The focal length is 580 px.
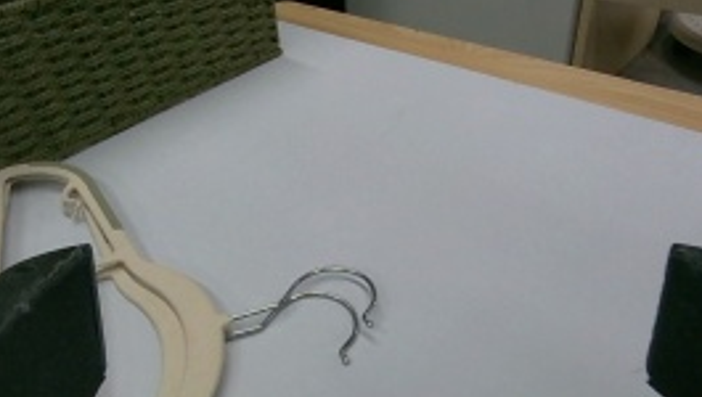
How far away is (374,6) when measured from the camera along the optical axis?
69.63 inches

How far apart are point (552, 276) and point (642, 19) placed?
5.688 feet

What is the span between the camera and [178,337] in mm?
289

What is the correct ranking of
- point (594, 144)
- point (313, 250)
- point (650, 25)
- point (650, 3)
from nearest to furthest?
point (313, 250)
point (594, 144)
point (650, 3)
point (650, 25)

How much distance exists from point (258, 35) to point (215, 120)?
0.114 meters

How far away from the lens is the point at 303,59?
567 millimetres

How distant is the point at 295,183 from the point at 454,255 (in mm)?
125

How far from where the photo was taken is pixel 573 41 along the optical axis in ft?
4.921

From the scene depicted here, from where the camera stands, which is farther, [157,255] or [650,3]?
[650,3]

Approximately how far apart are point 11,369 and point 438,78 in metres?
0.477

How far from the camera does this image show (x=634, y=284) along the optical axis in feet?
0.986

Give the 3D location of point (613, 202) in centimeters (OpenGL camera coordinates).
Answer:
(15.8, -0.3, -35.5)

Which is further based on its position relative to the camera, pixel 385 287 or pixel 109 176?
pixel 109 176

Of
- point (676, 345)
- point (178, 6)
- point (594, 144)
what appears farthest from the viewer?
point (178, 6)

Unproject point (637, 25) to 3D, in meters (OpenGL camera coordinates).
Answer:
(0.829, 0.502, -1.736)

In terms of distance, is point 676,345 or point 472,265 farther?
point 472,265

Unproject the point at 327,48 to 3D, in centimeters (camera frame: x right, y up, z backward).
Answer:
(-2.5, 14.9, -58.2)

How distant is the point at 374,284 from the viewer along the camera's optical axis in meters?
0.313

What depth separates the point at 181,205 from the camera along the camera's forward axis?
384mm

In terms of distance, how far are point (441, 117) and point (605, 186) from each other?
13.5 centimetres

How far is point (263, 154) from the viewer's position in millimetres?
428

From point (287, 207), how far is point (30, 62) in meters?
0.213

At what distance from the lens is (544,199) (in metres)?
0.362
